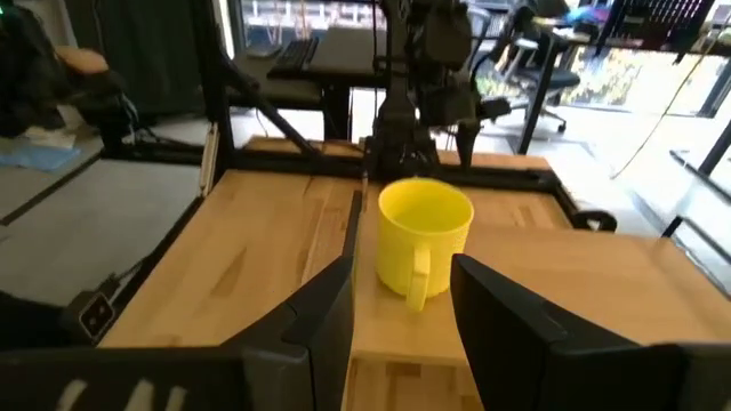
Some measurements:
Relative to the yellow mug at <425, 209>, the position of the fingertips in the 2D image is lower.
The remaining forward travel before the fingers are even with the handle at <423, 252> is 173 mm.
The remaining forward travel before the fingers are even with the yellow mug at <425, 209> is 254 mm.
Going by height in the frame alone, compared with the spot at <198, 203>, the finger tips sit lower.
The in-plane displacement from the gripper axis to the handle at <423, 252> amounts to 29 mm right and 85 mm down.
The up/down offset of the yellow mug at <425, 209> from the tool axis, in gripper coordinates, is 78 mm down.
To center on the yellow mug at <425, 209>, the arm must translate right.
